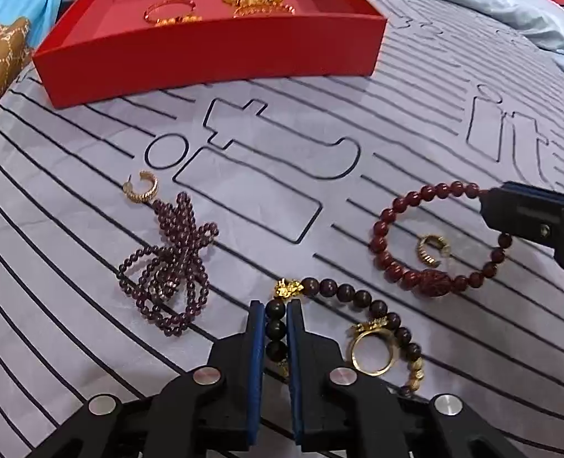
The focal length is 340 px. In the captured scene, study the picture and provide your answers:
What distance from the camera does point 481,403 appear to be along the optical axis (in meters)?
0.12

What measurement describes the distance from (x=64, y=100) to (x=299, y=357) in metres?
0.23

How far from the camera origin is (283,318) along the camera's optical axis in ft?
0.42

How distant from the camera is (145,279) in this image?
141 millimetres

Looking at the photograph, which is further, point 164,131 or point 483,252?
point 164,131

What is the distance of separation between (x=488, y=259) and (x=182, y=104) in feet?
0.67

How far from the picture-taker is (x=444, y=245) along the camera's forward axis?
16.2 centimetres

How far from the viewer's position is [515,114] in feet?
0.76

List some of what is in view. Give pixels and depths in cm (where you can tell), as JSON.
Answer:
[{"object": "dark brown bead bracelet", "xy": [346, 292]}, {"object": "gold ring", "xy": [371, 350]}, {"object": "purple bead strand", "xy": [171, 258]}, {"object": "small gold ear cuff", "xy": [430, 247], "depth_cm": 16.0}, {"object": "red tray", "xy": [213, 52], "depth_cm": 19.3}]

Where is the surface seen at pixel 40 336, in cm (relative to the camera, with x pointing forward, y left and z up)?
(12.2, 11.0, -5.0)

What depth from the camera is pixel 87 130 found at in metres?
0.19

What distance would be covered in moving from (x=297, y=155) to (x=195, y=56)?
0.306 feet

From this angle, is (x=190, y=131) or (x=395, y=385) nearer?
(x=395, y=385)

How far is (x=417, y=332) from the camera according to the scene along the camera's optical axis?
0.452 feet

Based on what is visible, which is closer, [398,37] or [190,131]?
[190,131]

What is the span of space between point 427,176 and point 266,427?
0.510ft

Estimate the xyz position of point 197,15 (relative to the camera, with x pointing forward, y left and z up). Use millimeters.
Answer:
(280, 82, 208)

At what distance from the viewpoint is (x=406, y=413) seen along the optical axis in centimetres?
7.1
